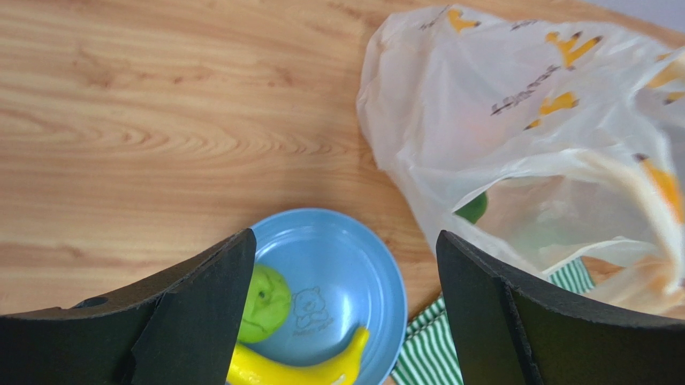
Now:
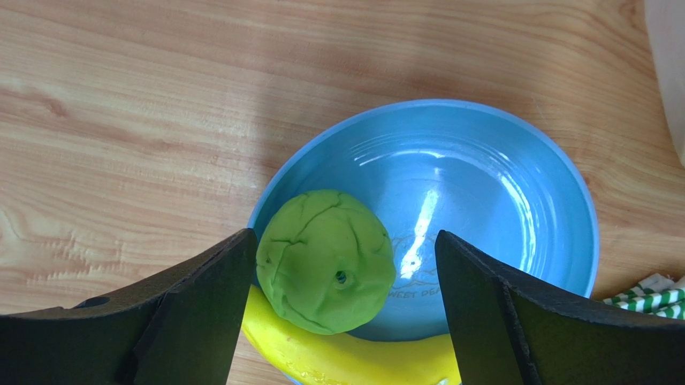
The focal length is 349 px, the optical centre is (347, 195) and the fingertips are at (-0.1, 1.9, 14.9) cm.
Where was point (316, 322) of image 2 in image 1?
[252, 323]
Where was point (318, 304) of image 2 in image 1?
[251, 311]
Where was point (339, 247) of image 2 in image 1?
[257, 277]
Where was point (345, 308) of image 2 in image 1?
[266, 310]
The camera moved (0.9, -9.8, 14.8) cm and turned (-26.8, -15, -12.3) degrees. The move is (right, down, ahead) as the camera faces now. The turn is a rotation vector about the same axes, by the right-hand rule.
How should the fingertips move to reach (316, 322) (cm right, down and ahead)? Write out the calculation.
Same point in image 1: (252, 323)
Lens distortion: small
Without the rotation = (252, 323) rotated by (26.8, 15, 12.3) degrees = (343, 141)
Disparity in y = 141 - 322 = -181 px
Pixels from centre = 141 - 195 = -54 px
Depth = (focal length · move down - pixels from centre · move ahead) / disparity = (349 · (-9.8) - (-54) · 14.8) / (-181) = (-3420.2 - (-799.2)) / (-181) = -2621 / (-181) = 14.5 cm
Right of the camera = (x - centre x) · depth / focal length = (316 - 347) · 14.5 / 349 = -1.3 cm
Down from the camera = (y - centre y) · depth / focal length = (322 - 195) · 14.5 / 349 = 5.3 cm
Offset = (right, down, depth) - fingertips = (-1.3, 5.3, 14.5) - (-0.1, 1.9, 14.9) = (-1.2, 3.4, -0.4) cm
Between the fingers? no
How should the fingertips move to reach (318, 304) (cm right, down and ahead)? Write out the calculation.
Same point in image 1: (251, 311)
Lens distortion: small
Without the rotation = (251, 311) rotated by (26.8, 15, 12.3) degrees = (343, 131)
Disparity in y = 131 - 304 = -173 px
Pixels from centre = 131 - 195 = -64 px
Depth = (focal length · move down - pixels from centre · move ahead) / disparity = (349 · (-9.8) - (-64) · 14.8) / (-173) = (-3420.2 - (-947.2)) / (-173) = -2473 / (-173) = 14.3 cm
Right of the camera = (x - centre x) · depth / focal length = (318 - 347) · 14.3 / 349 = -1.2 cm
Down from the camera = (y - centre y) · depth / focal length = (304 - 195) · 14.3 / 349 = 4.5 cm
Offset = (right, down, depth) - fingertips = (-1.2, 4.5, 14.3) - (-0.1, 1.9, 14.9) = (-1.1, 2.6, -0.6) cm
Between the fingers? maybe
